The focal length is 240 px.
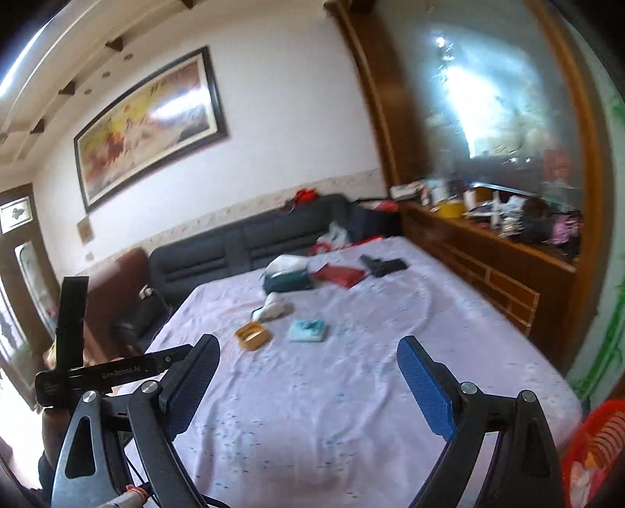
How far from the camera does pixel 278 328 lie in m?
0.567

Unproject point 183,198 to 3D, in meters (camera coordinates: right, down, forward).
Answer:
(-1.101, -0.643, 1.849)

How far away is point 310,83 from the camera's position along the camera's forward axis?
1.496m

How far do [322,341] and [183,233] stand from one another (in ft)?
6.399

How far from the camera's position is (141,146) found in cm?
161.6

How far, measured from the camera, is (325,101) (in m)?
1.565

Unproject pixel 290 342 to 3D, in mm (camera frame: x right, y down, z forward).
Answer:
(-39, 156, 507)

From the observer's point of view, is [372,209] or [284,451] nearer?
[284,451]

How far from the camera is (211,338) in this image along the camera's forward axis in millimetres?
110

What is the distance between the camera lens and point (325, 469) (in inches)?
9.05

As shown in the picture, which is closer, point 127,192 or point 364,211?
point 364,211

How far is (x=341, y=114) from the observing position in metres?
1.608

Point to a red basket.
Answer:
(598,449)

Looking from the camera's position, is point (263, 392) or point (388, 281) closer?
point (263, 392)

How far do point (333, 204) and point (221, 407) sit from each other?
1.575 meters

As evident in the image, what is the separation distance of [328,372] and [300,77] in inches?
80.87

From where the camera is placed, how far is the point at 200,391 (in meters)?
0.090

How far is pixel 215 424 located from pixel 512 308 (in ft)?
2.625
